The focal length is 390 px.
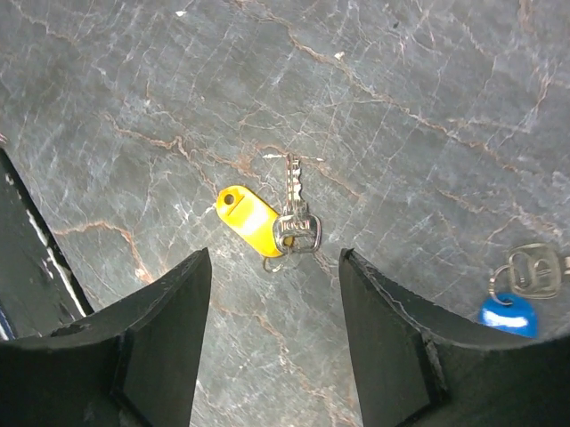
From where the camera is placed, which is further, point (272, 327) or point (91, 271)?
point (91, 271)

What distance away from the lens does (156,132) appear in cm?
23.5

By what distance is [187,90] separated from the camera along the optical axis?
230 mm

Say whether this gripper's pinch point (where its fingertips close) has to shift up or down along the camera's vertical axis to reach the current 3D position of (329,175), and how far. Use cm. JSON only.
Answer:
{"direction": "up", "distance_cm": 3.7}

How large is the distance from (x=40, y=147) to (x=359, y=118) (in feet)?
0.713

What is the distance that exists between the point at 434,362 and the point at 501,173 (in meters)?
0.146

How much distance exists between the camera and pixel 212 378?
0.214 m

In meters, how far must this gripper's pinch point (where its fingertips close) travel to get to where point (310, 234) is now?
0.056

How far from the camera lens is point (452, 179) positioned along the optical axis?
18.4 centimetres

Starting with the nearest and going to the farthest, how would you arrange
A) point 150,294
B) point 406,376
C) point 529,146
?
point 406,376
point 150,294
point 529,146

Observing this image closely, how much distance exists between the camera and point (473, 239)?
0.589 ft

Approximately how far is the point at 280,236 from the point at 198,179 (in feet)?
0.200

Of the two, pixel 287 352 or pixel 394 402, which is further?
pixel 287 352

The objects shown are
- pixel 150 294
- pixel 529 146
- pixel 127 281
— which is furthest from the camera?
pixel 127 281

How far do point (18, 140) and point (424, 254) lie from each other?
280 millimetres

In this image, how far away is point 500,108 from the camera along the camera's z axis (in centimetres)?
18.0

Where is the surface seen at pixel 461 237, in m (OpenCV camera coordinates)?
(0.083, 0.011, 0.181)

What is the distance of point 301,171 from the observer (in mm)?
206

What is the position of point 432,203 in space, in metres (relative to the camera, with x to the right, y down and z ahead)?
(0.071, -0.005, 0.186)

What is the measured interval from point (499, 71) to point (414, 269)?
3.97 inches

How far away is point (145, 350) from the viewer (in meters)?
0.077

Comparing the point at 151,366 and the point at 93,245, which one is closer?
the point at 151,366

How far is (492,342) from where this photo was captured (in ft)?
0.209

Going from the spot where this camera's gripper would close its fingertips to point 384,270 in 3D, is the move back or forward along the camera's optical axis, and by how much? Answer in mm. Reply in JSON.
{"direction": "forward", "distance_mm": 41}

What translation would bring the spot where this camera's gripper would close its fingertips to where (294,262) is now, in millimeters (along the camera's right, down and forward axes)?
(9, 9, 55)

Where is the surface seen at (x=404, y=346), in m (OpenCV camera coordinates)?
(0.023, 0.026, 0.074)

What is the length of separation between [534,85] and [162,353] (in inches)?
7.50
